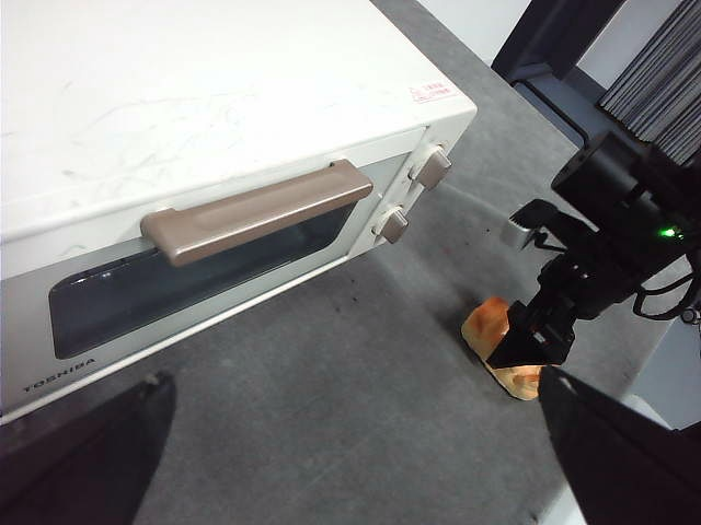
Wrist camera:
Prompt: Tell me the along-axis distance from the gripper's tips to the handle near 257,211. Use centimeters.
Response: 14.4 cm

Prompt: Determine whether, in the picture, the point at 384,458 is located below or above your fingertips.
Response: below

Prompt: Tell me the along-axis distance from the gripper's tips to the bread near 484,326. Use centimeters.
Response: 34.0 cm

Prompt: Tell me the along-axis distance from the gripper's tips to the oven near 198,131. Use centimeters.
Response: 15.7 cm

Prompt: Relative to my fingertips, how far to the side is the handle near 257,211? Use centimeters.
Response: 5.3 cm left

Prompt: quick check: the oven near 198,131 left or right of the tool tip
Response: left

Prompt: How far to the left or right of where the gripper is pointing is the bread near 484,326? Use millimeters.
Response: 125 mm right

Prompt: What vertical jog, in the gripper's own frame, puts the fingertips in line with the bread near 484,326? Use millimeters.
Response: 163 mm down

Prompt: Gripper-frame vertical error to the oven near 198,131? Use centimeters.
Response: 4.5 cm up

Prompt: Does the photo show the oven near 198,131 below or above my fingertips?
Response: above

